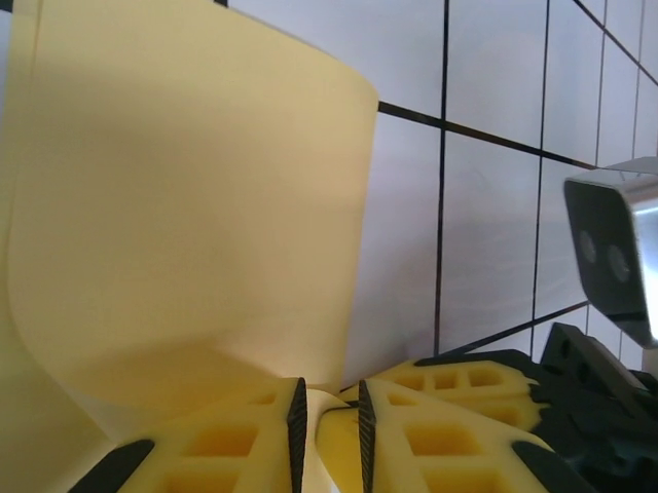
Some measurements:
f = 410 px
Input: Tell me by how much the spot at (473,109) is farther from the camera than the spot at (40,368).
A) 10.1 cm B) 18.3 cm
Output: A
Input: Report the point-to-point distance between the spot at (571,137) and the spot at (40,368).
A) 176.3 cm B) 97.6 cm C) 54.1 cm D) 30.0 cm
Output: D
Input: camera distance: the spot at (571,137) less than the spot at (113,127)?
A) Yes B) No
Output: B
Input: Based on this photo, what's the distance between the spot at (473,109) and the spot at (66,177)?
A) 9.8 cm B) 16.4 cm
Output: B
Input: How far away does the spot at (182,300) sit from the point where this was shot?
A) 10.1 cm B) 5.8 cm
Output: A
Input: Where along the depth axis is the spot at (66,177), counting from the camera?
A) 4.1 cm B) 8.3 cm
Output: B
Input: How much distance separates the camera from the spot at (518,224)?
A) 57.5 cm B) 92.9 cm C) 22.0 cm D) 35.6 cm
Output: C
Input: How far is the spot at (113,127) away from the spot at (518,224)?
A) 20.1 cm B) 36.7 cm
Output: A
